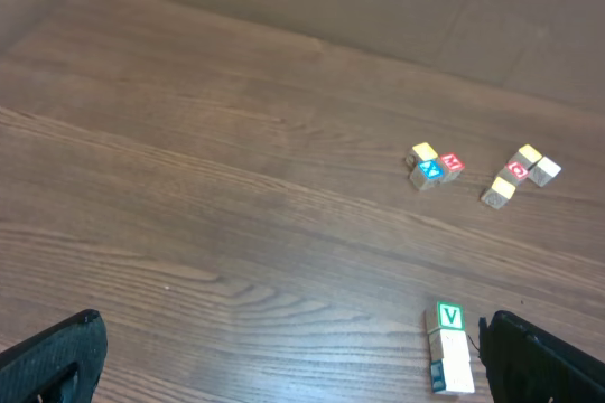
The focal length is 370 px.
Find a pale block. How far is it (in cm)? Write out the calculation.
Position in the image: (450, 371)
Edge pixels: (432, 378), (471, 375)
Size in the image = sqrt((471 - 432)**2 + (378 - 375)**2) = 39 px
Physical size ~ 3.9 cm
Distance from the camera = focal length * physical size / size in the image = 370 * 3.9 / 39 = 37.0 cm
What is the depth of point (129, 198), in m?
0.466
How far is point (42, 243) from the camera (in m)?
0.418
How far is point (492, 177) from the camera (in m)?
0.582
